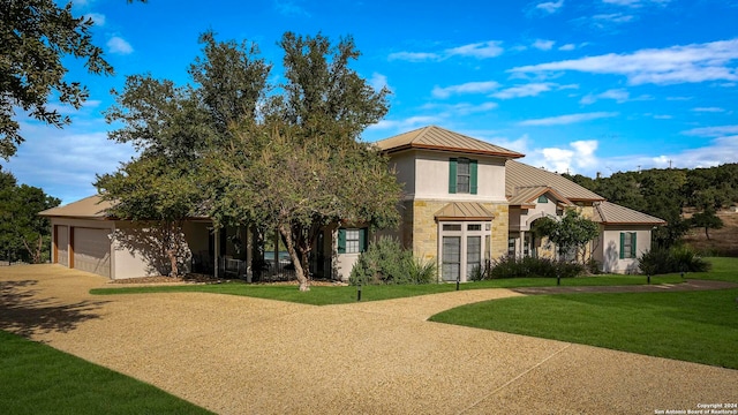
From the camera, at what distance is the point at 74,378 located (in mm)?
8016

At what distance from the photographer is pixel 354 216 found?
59.6 ft

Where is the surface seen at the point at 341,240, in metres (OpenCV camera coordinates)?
(-1.30, 1.57, 23.66)

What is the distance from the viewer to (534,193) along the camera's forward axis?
24828 mm

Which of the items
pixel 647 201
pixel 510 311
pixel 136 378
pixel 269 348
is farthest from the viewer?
pixel 647 201

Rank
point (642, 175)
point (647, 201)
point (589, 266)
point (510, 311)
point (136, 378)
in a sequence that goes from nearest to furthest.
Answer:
point (136, 378) < point (510, 311) < point (589, 266) < point (647, 201) < point (642, 175)

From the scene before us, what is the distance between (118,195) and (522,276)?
1818cm

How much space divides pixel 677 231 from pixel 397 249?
28.9m

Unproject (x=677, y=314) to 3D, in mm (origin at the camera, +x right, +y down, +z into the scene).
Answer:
(8145, 2816, 13047)

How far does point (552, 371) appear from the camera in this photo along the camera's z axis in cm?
822

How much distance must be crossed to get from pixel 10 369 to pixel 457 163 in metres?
18.3

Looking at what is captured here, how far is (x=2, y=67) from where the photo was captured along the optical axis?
8.98 meters

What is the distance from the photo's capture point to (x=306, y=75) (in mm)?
24516

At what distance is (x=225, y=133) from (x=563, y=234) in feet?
55.2

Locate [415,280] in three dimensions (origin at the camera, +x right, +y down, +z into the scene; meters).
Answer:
(1.89, 2.96, 19.97)

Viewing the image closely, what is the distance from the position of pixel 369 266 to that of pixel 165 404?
41.3 feet

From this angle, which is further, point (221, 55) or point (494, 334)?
point (221, 55)

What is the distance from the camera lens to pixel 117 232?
2306 centimetres

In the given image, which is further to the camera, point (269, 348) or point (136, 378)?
point (269, 348)

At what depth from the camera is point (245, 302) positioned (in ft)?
48.3

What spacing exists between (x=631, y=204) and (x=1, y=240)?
49097mm

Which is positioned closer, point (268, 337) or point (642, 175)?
point (268, 337)

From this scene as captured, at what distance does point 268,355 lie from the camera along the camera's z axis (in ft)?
30.5
